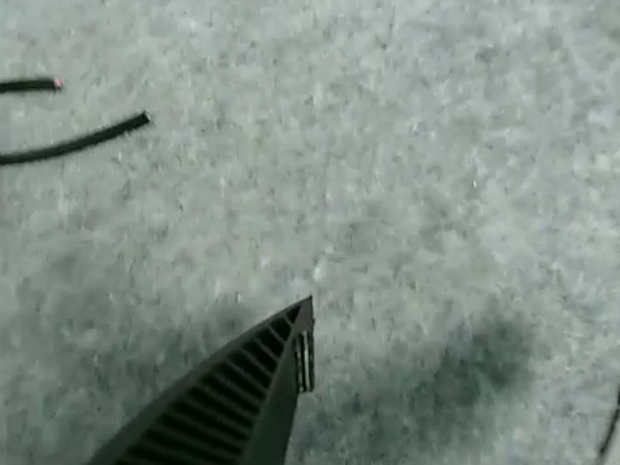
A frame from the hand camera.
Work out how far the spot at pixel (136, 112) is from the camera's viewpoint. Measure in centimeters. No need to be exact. 20
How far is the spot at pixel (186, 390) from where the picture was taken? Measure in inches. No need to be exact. 4
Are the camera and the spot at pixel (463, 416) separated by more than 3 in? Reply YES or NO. YES.
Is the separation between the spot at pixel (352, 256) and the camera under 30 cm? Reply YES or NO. YES.
